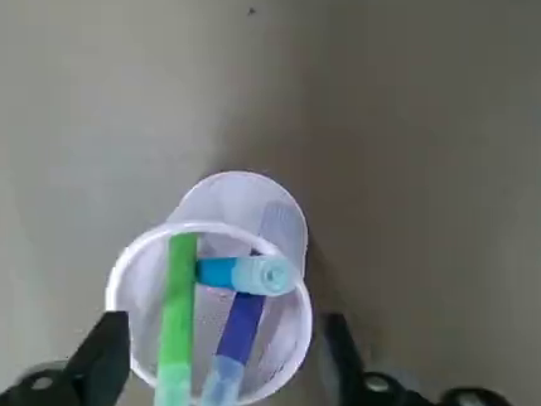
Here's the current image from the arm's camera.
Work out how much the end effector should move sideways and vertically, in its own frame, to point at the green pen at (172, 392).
Move 2.6 cm left and 4.7 cm down.

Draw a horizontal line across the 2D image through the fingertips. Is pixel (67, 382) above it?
No.

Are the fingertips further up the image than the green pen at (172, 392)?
Yes.

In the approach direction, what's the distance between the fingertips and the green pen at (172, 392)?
Roughly 4.1 cm.

